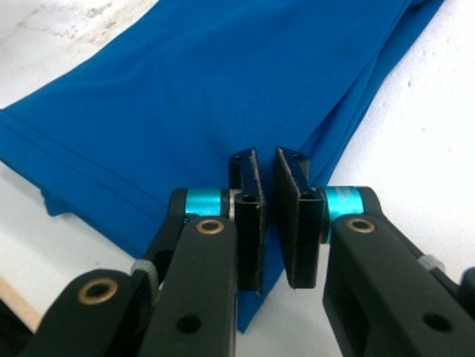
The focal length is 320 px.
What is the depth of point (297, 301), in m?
0.112
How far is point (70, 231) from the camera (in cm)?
14.6
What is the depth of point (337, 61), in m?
0.159
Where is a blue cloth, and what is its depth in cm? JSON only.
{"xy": [229, 76], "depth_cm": 17.0}
